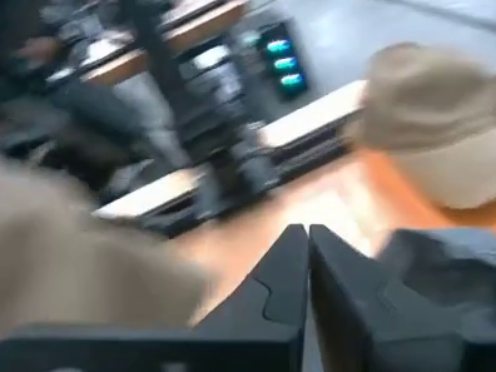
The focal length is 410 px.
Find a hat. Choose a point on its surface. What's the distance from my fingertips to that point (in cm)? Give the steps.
Where the fingertips would meet: at (307, 252), depth ≈ 10.9 cm
Hat: at (435, 100), depth ≈ 44.6 cm
Ahead = object depth - fingertip depth = 44.6 - 10.9 = 33.7 cm
Right of the fingertips ≈ 17.3 cm
Down from the fingertips ≈ -10.9 cm
Straight-line distance = sqrt(ahead^2 + right^2 + down^2) = sqrt(33.7^2 + 17.3^2 + (-10.9)^2) = 39.4 cm
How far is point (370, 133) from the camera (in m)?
0.491
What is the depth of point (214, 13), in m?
1.970
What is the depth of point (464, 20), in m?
2.656
